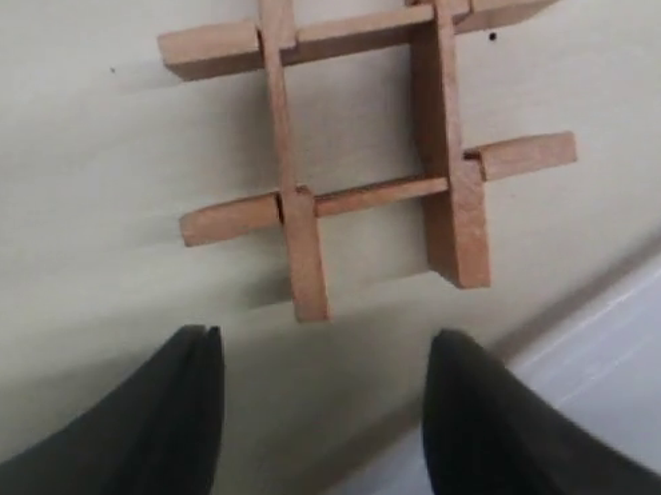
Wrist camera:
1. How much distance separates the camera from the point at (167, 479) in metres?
0.086 m.
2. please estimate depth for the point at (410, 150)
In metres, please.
0.146 m.
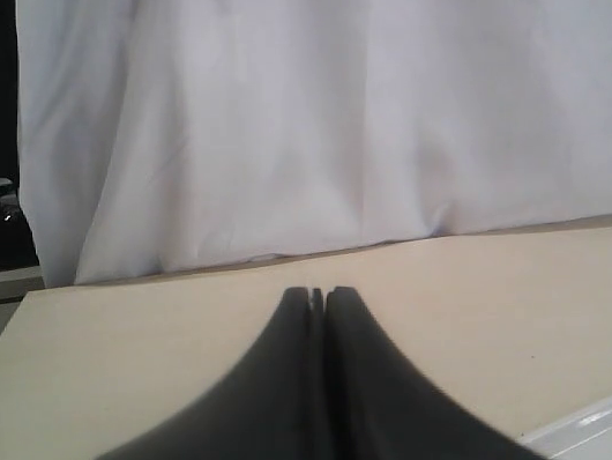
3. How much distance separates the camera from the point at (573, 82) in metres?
0.673 m.
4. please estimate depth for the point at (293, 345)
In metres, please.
0.090 m.
